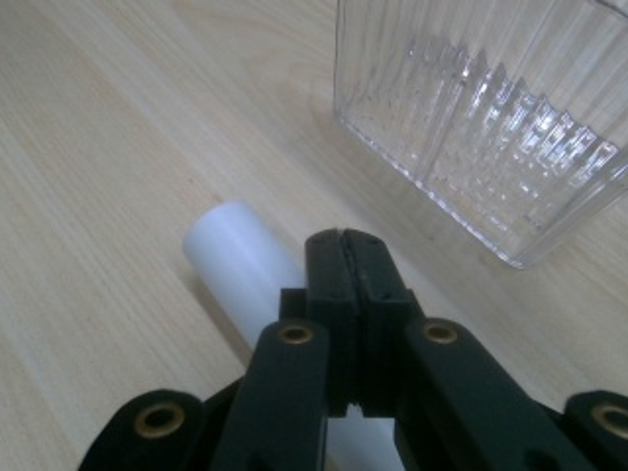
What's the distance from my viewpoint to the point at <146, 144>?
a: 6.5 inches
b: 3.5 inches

a: 6.5 inches

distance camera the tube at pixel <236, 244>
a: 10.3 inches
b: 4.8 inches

b: 4.8 inches

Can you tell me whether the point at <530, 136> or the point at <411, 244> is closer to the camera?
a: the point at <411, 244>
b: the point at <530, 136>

b: the point at <530, 136>

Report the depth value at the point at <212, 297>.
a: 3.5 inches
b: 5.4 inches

b: 5.4 inches

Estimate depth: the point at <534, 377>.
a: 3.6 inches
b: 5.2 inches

b: 5.2 inches

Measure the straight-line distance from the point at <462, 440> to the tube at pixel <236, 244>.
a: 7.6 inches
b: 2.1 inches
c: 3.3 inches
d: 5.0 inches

c: 3.3 inches

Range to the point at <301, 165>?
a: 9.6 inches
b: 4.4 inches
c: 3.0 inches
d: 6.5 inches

d: 6.5 inches

